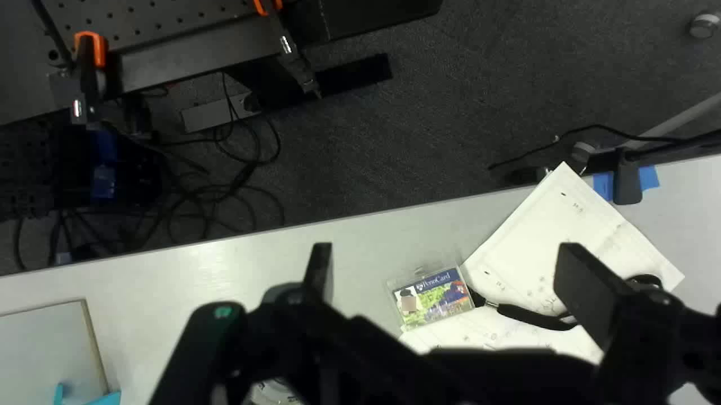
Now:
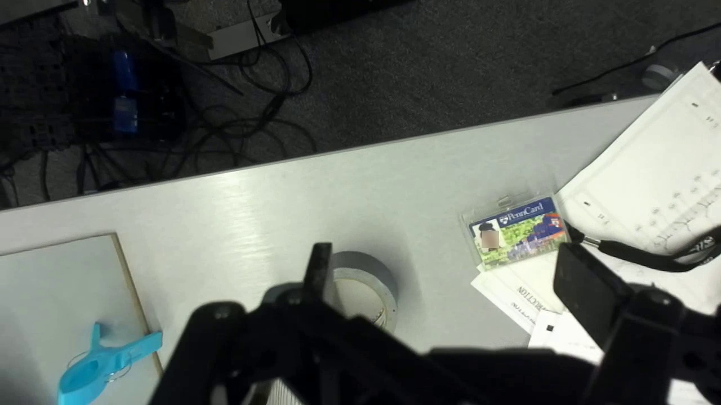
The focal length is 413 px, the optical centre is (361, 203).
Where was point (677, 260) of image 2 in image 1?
[562, 320]
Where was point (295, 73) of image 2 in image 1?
[265, 145]
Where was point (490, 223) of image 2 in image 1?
[409, 289]
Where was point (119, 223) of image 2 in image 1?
[89, 290]
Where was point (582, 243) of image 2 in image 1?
[483, 306]
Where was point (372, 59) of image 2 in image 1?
[335, 134]
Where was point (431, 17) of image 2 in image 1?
[387, 98]
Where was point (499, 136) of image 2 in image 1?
[413, 217]
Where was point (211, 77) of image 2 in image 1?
[187, 147]
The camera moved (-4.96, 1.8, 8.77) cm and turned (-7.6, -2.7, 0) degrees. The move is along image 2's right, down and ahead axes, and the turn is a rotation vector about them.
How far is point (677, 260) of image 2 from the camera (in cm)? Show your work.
Match in image 1: (562, 320)
Lens distortion: small
With the camera's turn undone = (562, 320) rotated by (7.6, 2.7, 0) degrees = (581, 265)
Shift in x = 581 - 677 = -96 px
Pixels from centre = 581 - 361 = 220 px
Depth = (focal length * move right - pixels from centre * move ahead) / shift = (413 * (-4.96) - 220 * 8.77) / (-96) = (-2048.48 - 1929.4) / (-96) = -3977.88 / (-96) = 41.4 cm
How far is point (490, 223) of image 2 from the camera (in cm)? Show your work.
Match in image 1: (409, 289)
Lens distortion: small
With the camera's turn undone = (409, 289) rotated by (7.6, 2.7, 0) degrees = (428, 233)
Shift in x = 428 - 490 = -62 px
Pixels from centre = 428 - 361 = 67 px
Depth = (focal length * move right - pixels from centre * move ahead) / shift = (413 * (-4.96) - 67 * 8.77) / (-62) = (-2048.48 - 587.59) / (-62) = -2636.07 / (-62) = 42.5 cm
